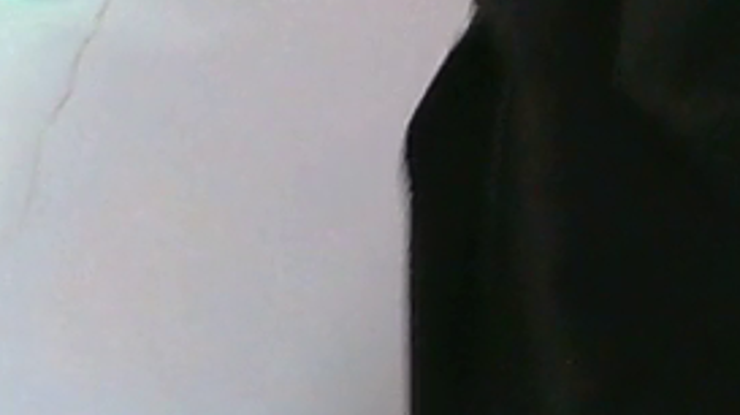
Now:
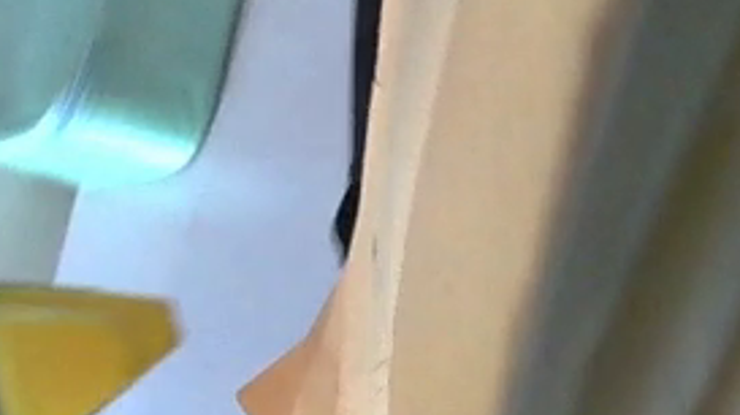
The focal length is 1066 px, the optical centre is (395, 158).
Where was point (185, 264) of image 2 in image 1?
[52, 154]
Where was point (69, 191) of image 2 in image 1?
out of view
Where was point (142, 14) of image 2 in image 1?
out of view
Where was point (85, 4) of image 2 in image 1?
out of view
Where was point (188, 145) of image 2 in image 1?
out of view
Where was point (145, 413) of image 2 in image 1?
out of view
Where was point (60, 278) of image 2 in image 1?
out of view
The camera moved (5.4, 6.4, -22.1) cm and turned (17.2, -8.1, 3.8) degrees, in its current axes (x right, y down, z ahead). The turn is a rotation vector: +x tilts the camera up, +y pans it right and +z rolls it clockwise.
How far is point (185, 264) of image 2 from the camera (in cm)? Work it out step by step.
Match in image 1: (52, 154)
Lens distortion: small
Corrected for the turn = (52, 154) rotated by (-17.2, 8.1, -3.8) degrees = (212, 497)
Shift in y = 497 - 264 = 233 px
Pixels from centre = 497 - 158 = 339 px
Depth = (focal length * move down - pixels from centre * move ahead) / shift = (1066 * 6.4 - 339 * (-22.1)) / 233 = (6822.4 - (-7491.9)) / 233 = 14314.3 / 233 = 61.4 cm
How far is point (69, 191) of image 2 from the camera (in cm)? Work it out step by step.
Match in image 1: out of view, so can't triangulate
Estimated depth: about 80.6 cm
